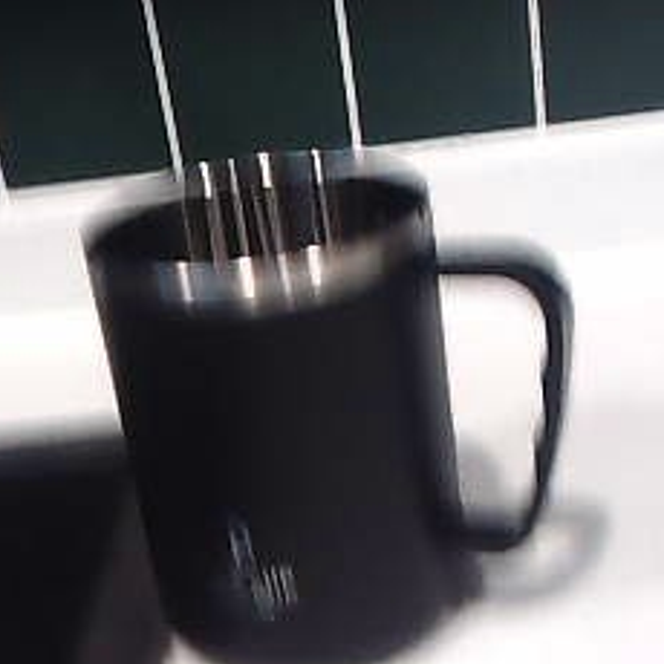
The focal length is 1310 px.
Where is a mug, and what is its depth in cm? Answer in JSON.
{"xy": [269, 293], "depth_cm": 28.7}
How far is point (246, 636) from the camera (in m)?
0.33
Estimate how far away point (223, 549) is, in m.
0.32
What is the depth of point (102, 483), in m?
0.44
